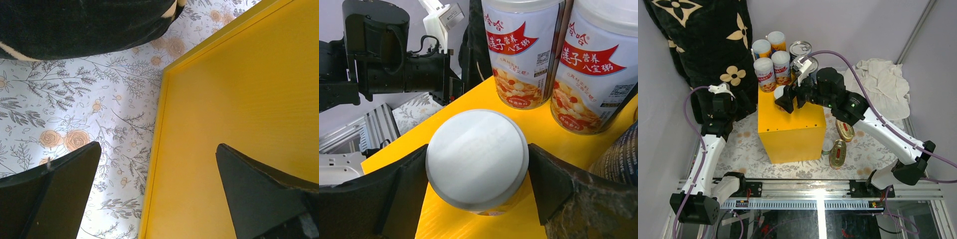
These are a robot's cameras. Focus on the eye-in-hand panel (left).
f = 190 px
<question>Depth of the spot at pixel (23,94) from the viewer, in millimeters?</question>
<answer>Close to 290 millimeters.</answer>
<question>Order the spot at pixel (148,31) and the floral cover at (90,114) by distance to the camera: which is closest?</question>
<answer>Pretty sure it's the spot at pixel (148,31).</answer>
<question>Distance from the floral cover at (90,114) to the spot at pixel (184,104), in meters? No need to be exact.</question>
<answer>My estimate is 0.16 meters.</answer>
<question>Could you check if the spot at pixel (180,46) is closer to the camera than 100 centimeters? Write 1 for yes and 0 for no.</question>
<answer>1</answer>
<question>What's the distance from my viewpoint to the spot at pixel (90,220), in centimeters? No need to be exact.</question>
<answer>It's about 32 centimeters away.</answer>
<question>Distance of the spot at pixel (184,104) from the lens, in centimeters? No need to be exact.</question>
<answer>I'd estimate 29 centimeters.</answer>
